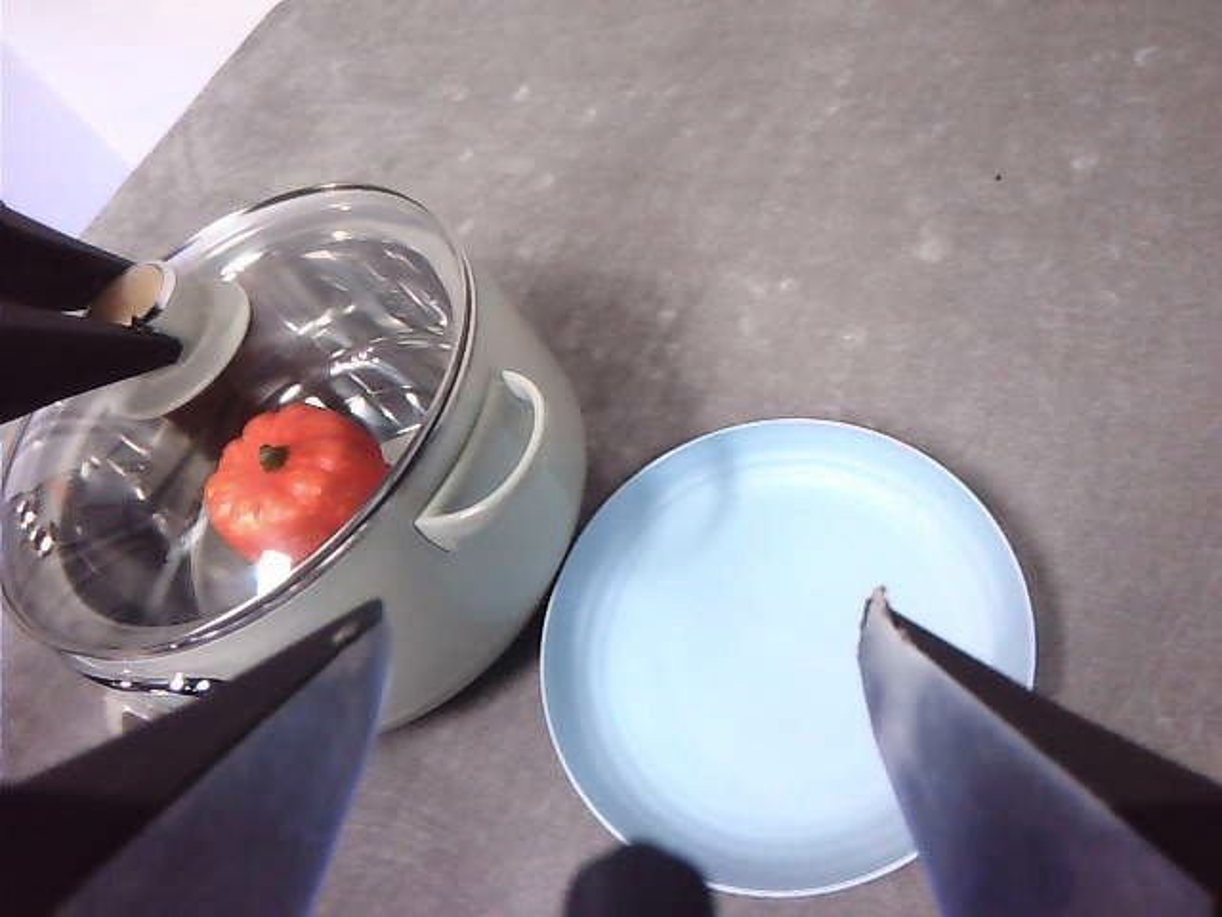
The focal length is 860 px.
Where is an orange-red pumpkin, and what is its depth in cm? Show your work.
Location: (293, 478)
Endpoints: (226, 539), (353, 420)
Span in pixels = sqrt((353 - 226)^2 + (539 - 420)^2) = 174 px
Physical span: about 7.5 cm
Distance = focal length * physical span / span in pixels = 860 * 7.5 / 174 = 37.1 cm
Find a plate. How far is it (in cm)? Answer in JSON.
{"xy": [764, 650], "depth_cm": 36.8}
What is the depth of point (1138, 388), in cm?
37.1
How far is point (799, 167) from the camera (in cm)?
51.7
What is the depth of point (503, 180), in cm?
61.7
